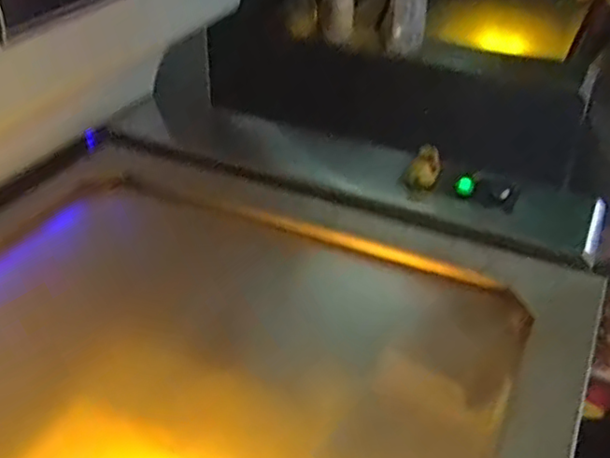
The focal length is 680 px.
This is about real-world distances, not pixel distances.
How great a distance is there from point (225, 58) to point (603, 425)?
1300mm

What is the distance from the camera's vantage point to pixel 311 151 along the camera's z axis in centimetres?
183.6

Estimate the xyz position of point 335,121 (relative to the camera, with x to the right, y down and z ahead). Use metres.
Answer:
(0.080, -0.279, 1.768)

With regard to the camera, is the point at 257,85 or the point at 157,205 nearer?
the point at 157,205

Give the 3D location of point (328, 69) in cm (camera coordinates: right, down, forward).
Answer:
(6.0, -40.9, 173.6)

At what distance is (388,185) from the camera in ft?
5.655

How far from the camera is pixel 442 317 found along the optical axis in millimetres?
1072

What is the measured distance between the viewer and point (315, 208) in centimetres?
114.0

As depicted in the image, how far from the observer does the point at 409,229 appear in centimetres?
107.7

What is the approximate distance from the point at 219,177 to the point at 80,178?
0.807 ft

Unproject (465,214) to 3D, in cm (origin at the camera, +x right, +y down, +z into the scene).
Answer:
(25.5, -2.3, 108.3)

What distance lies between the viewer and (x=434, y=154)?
1099mm

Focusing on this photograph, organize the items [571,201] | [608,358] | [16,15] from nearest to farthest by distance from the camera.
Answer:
[16,15] < [571,201] < [608,358]

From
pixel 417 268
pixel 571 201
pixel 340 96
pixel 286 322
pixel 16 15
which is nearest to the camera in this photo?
pixel 16 15

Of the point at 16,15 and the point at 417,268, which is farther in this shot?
the point at 417,268

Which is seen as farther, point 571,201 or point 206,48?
point 206,48

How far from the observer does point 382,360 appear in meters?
1.172

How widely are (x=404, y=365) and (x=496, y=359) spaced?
5.96 inches

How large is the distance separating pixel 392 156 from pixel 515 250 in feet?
2.242

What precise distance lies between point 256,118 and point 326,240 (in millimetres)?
823

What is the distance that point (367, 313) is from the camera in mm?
1163

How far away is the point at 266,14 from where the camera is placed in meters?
1.664

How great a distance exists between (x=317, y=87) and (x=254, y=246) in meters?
0.681
